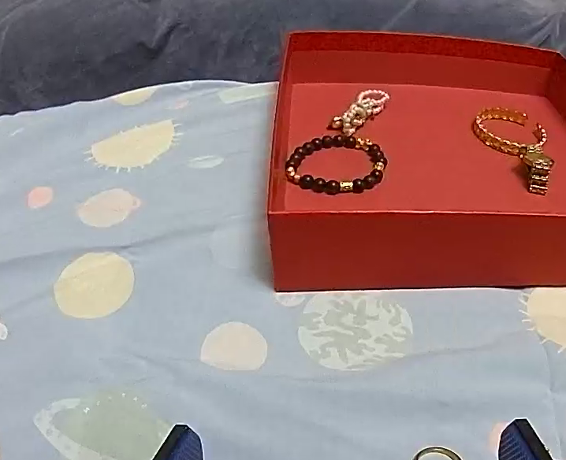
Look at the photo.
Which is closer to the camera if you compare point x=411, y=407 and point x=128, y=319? point x=411, y=407
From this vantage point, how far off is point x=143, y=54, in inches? 30.8 inches
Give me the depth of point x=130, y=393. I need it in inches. 7.6 inches
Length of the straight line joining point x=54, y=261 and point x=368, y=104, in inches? 9.4 inches
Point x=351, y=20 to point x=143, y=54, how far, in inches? 13.8 inches
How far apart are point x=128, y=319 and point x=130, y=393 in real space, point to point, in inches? 1.6 inches
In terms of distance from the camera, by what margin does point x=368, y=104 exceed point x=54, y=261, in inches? 3.9 inches
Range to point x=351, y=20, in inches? 29.4 inches
